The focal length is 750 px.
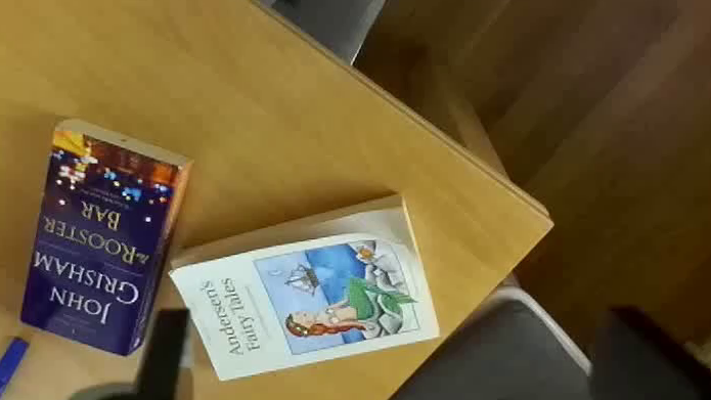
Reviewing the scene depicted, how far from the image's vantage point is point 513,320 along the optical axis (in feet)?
3.367

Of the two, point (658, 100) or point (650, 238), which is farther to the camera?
point (650, 238)

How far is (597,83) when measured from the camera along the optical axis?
65.70 inches

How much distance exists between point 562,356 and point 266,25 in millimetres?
687

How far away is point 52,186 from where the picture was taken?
59.6 cm

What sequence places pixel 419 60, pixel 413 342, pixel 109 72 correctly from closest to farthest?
pixel 109 72 < pixel 413 342 < pixel 419 60

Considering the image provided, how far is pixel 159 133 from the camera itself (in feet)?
1.992

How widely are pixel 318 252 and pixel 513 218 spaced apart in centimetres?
15.8

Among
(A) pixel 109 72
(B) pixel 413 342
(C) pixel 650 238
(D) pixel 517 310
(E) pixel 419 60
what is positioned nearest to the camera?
(A) pixel 109 72

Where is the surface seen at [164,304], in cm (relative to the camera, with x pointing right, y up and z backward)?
(-17.4, -9.5, -66.2)

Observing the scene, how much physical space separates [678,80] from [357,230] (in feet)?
4.173

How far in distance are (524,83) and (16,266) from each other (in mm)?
1248

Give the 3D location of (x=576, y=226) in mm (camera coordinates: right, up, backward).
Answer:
(498, -64, -1797)

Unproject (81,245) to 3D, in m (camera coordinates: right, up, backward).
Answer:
(-0.234, -0.038, -0.616)

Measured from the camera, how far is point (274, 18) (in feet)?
1.886

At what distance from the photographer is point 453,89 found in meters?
1.475

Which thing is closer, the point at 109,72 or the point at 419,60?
the point at 109,72

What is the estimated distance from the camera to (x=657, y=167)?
1741 mm

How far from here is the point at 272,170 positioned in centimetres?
61.4

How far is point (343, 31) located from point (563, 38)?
0.835 metres

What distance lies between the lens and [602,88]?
1672mm

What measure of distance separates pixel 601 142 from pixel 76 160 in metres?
1.361
